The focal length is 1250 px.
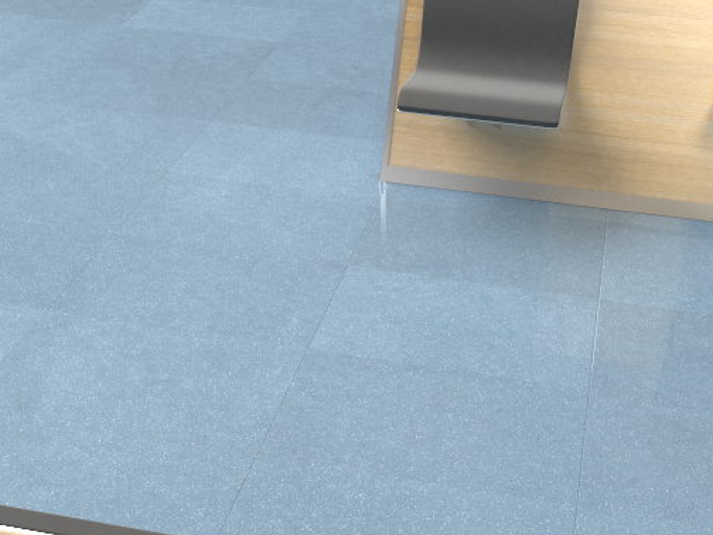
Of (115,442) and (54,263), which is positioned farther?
(54,263)

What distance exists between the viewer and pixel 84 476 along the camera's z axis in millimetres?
2790

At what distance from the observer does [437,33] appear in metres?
4.17

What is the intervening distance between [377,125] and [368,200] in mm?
670

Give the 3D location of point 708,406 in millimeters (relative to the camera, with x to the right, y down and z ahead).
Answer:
(883, 351, 3149)

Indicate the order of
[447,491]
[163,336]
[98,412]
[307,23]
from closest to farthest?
[447,491]
[98,412]
[163,336]
[307,23]

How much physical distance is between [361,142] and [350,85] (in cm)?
60

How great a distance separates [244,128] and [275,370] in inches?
65.8

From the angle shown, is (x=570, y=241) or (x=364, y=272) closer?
(x=364, y=272)

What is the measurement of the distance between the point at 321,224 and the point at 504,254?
1.92 ft

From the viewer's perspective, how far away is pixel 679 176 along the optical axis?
413 cm

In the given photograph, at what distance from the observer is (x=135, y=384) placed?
313 centimetres

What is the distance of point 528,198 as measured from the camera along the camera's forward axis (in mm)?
4221

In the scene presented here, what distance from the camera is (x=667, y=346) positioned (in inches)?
134

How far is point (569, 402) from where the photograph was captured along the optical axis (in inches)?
124

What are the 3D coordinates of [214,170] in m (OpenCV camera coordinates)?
(-0.49, -0.33, 4.33)

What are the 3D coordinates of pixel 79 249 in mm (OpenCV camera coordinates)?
(-830, -52, 3768)

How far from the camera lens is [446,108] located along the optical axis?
3846 mm

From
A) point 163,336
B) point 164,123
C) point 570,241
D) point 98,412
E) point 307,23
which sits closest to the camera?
point 98,412

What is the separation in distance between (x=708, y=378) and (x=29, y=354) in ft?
5.80

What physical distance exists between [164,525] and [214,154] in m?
2.04

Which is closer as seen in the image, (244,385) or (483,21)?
(244,385)

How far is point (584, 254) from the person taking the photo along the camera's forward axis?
388 cm
